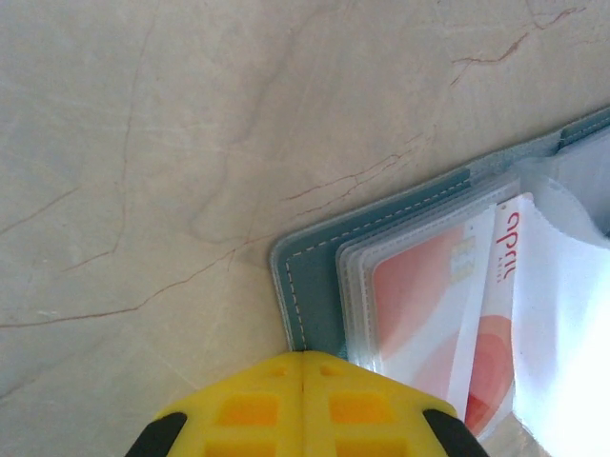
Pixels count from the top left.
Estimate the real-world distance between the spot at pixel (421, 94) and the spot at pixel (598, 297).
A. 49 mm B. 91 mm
B
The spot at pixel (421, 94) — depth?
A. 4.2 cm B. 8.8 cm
B
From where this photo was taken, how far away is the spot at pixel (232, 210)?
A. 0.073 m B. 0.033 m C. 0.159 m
A
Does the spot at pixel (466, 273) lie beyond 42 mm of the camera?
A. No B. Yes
B
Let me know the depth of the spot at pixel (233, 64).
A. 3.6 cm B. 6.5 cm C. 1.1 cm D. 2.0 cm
B
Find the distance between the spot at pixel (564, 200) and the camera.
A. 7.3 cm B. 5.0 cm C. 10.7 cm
C
